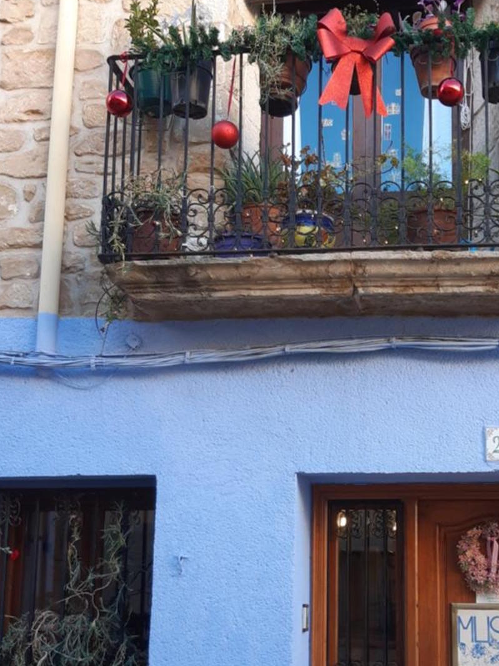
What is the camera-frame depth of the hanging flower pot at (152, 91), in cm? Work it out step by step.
Edge pixels: (152, 66), (152, 117)
True size parallel to the image plane ≈ 25.7 cm
Size in pixels = 117 - 66 = 51 px
Focal length ≈ 940 px
Depth = focal length * true size / size in pixels = 940 * 25.7 / 51 = 473.7 cm
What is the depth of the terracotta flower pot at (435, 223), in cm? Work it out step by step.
Edge pixels: (406, 226), (458, 226)
True size parallel to the image plane ≈ 25.4 cm
Size in pixels = 458 - 406 = 52 px
Depth = focal length * true size / size in pixels = 940 * 25.4 / 52 = 459.2 cm
